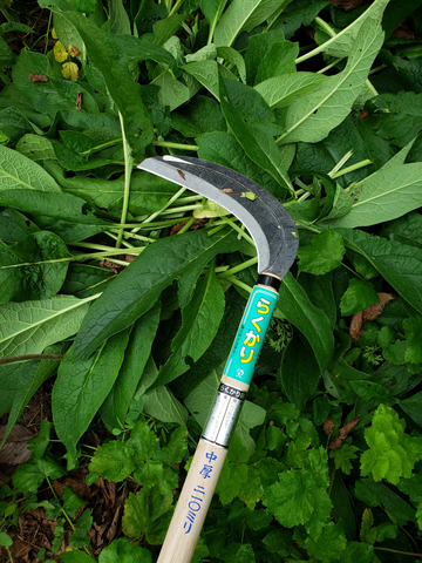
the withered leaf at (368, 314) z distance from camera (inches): 26.5
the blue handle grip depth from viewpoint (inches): 18.2
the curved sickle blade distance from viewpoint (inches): 21.0
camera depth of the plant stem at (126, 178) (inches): 24.5
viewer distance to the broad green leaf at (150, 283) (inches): 22.2
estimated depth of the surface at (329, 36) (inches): 27.7
